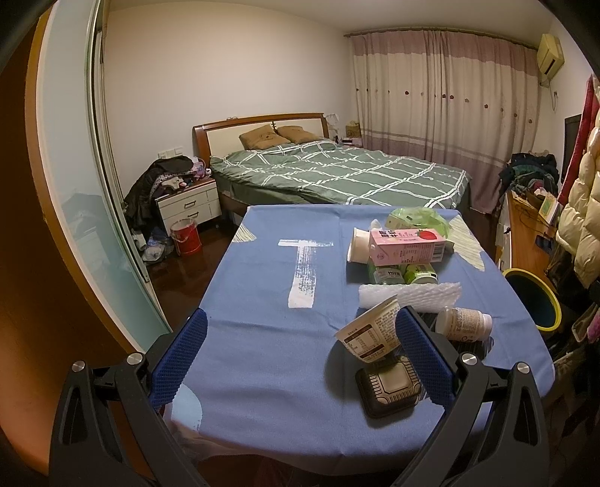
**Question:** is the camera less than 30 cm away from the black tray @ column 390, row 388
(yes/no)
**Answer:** Yes.

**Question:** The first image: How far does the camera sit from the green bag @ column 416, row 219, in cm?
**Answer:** 41.9 cm.

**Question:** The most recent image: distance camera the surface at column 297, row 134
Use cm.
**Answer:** 252.0 cm.

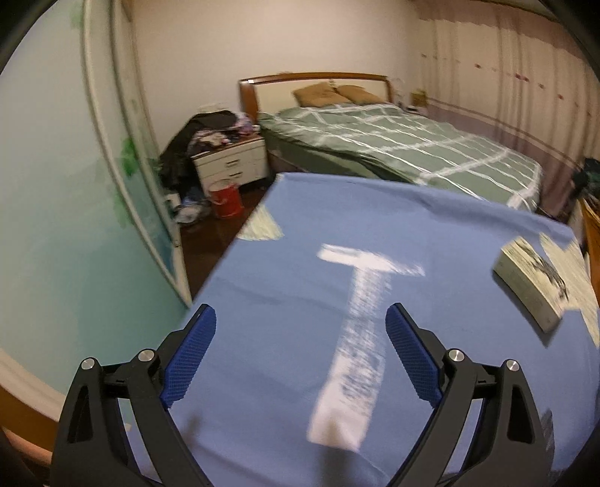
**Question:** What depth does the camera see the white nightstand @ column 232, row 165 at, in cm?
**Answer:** 172.4 cm.

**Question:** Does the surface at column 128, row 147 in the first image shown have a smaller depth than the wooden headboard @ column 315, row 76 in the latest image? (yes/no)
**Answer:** Yes.

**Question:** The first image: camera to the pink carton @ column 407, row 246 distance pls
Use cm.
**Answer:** 32.1 cm.

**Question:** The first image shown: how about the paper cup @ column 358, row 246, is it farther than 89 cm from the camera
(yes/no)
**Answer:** No.

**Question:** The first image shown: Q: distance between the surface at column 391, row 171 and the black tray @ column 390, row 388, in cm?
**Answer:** 182.1 cm.

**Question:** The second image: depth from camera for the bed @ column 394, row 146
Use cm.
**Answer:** 109.7 cm.

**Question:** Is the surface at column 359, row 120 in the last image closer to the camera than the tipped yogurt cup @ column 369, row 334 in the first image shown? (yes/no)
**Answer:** No.

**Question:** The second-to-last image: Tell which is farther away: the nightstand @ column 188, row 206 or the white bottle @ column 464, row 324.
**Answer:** The nightstand.

